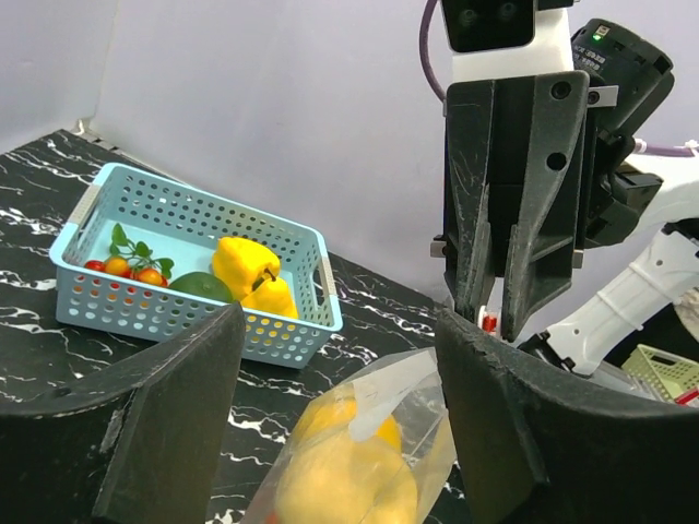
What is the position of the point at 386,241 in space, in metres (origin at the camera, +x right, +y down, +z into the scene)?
(0.084, -0.044, 0.813)

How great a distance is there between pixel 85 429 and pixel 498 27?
23.4cm

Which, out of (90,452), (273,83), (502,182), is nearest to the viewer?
(90,452)

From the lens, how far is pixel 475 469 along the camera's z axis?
0.11 meters

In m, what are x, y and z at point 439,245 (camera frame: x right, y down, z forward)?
(0.057, -0.012, 0.250)

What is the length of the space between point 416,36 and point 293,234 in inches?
14.02

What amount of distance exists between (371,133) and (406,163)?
7.9 centimetres

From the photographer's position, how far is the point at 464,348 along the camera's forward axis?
11.5cm

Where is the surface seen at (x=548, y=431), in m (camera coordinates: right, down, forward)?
(0.033, 0.027, 0.068)

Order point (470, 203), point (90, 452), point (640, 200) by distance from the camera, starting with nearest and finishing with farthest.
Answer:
point (90, 452) < point (470, 203) < point (640, 200)

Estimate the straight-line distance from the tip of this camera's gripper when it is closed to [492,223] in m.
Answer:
0.11

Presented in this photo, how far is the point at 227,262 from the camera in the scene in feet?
1.77

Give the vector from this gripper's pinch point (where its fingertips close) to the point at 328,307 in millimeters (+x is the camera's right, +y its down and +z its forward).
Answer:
(-14, 32, 364)

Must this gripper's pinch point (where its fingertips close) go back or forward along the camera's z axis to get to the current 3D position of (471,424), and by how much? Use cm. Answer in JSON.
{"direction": "back", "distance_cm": 4.0}

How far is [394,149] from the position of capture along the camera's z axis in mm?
729

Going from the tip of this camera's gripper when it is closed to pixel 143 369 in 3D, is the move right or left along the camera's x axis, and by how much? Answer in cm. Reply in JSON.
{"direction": "left", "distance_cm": 4.0}

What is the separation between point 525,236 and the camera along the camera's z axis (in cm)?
17.2

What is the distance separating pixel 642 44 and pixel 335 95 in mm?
519

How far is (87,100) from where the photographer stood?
2.376 ft

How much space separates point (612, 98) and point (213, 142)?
67.4 cm

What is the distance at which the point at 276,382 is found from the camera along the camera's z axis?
1.599ft

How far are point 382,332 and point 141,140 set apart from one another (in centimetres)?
54.9

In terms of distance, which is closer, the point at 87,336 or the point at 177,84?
the point at 87,336

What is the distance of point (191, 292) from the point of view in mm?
452

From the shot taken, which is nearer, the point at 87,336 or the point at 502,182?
the point at 502,182

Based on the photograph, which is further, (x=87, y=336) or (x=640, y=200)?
(x=87, y=336)

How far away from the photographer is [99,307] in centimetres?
40.7
